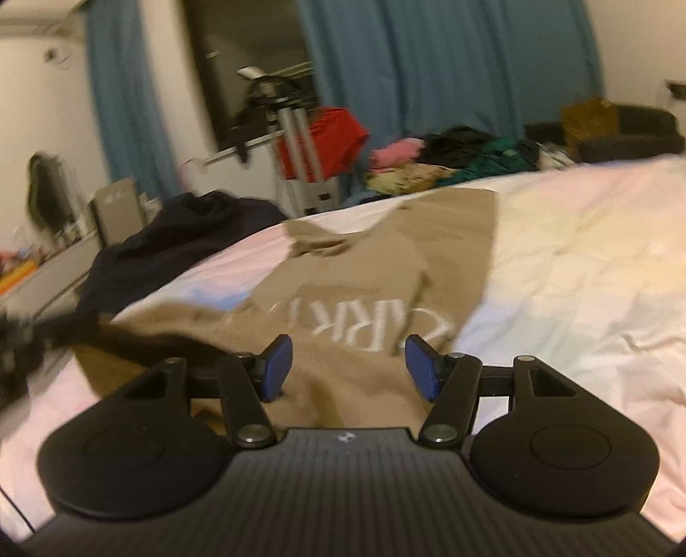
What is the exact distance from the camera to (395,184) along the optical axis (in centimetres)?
116.1

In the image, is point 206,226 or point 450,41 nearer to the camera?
point 206,226

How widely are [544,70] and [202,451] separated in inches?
74.99

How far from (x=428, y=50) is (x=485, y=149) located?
61.4cm

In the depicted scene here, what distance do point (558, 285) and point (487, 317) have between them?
0.083m

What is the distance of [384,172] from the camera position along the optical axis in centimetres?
125.8

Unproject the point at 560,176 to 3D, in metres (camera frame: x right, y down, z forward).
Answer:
(0.381, -0.174, 0.473)

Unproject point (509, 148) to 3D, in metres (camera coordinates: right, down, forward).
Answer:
(0.581, -0.453, 1.008)

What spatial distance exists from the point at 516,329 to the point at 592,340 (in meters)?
0.066

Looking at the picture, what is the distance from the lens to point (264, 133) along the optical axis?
159.8cm

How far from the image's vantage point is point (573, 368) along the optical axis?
0.589 ft

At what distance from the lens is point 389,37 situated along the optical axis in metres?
1.205

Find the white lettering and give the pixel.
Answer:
(365, 330)

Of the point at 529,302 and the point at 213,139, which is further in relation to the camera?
the point at 213,139

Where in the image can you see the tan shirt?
(386, 266)

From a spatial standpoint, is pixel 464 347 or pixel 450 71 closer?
pixel 464 347

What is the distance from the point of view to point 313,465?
4.9cm

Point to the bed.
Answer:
(579, 274)

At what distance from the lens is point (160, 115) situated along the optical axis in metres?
1.572

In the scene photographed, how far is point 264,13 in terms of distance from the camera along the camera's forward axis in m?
1.343
